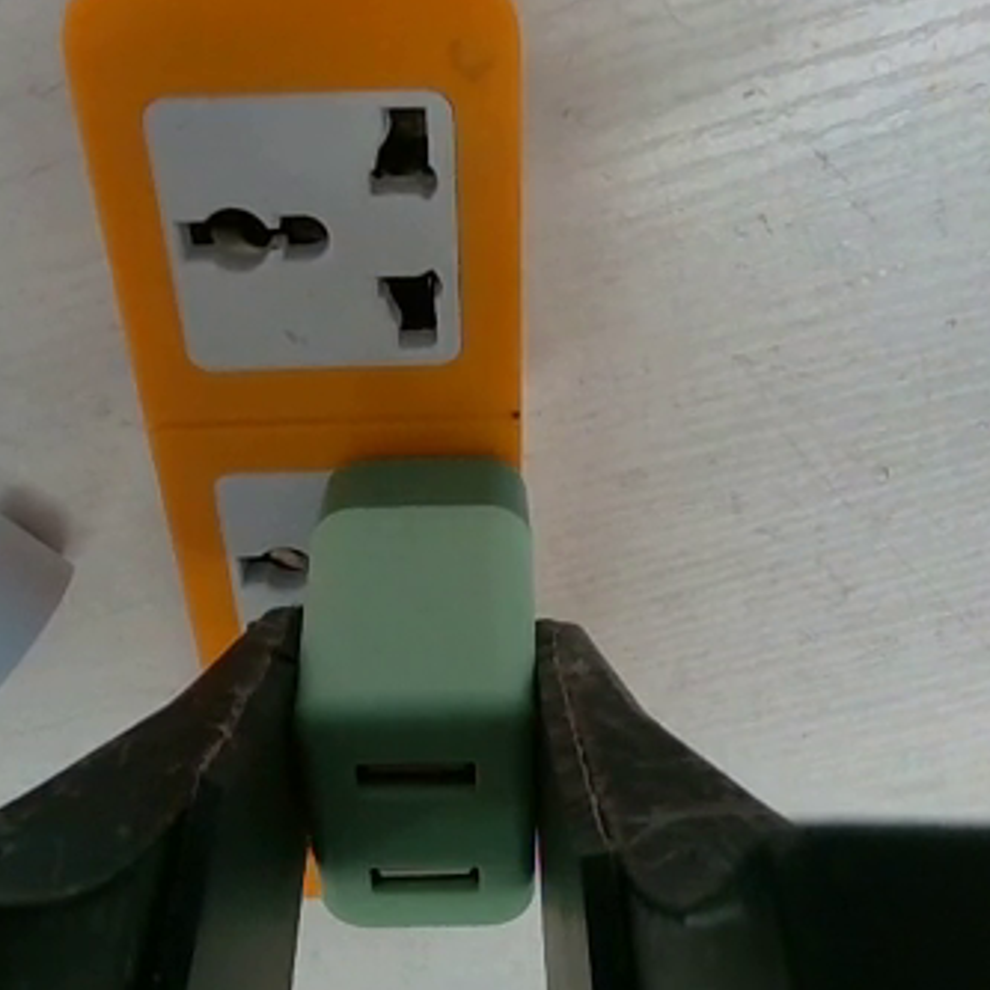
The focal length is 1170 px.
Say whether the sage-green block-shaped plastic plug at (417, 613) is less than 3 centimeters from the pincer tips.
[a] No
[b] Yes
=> b
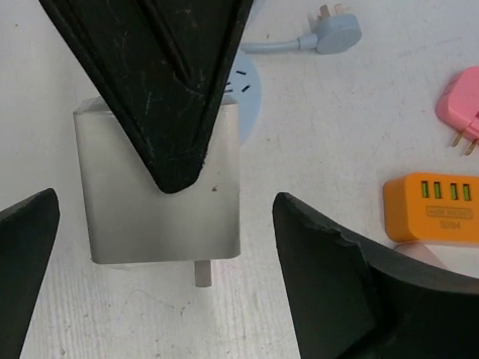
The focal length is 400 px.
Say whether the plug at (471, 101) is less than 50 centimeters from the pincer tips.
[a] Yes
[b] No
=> a
